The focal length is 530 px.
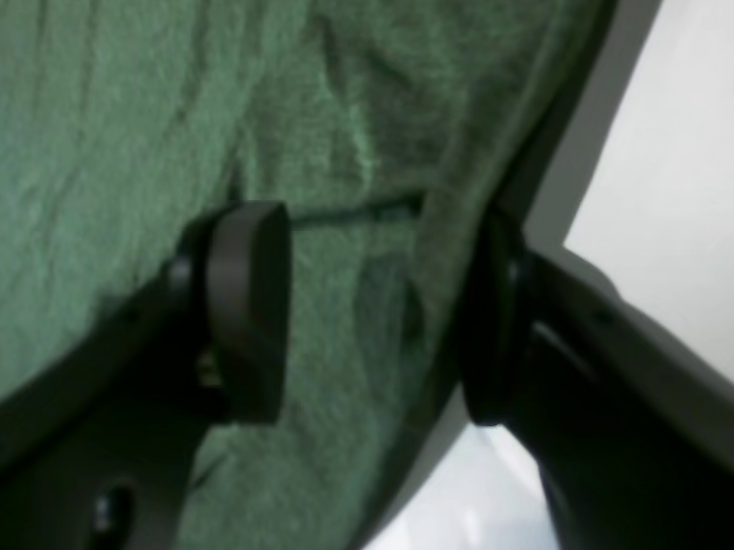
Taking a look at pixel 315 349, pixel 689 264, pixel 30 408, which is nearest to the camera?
pixel 30 408

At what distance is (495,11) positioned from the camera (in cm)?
10.3

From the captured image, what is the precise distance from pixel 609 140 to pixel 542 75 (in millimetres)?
19

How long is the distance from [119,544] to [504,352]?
0.063 m

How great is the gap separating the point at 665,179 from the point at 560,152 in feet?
0.065

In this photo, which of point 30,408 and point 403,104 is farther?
point 403,104

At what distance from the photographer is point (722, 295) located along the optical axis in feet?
0.295

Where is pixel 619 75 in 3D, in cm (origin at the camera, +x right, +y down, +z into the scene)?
(4.9, -3.8, 9.8)

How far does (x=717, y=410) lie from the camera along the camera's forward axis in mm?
59

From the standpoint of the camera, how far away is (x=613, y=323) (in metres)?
0.075

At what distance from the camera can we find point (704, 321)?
0.092 m

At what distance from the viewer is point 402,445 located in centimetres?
12.1

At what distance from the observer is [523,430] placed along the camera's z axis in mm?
89

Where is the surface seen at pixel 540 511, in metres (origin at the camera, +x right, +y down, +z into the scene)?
(0.038, 0.051, 0.112)

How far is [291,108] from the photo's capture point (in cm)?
14.0

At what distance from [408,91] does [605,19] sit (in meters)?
0.041

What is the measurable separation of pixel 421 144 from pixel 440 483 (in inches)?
3.05

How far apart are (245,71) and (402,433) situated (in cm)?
10.9

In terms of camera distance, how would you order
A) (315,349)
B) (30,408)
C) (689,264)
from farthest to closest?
(315,349)
(689,264)
(30,408)

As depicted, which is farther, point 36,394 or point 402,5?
point 402,5

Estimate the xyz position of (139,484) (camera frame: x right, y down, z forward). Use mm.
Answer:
(-32, 29, 76)

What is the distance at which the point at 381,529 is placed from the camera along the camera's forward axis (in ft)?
0.419
